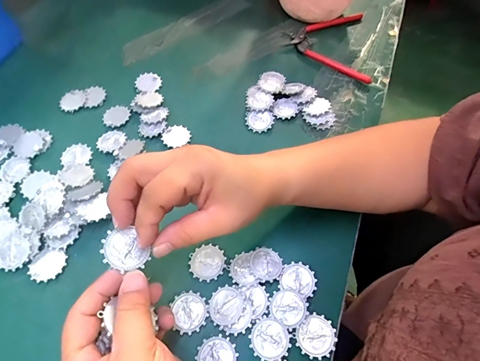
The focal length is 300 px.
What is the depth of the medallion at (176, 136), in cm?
35.9
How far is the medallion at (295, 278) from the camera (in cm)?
27.8
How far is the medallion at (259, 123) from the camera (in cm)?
37.0
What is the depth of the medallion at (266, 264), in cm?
28.4
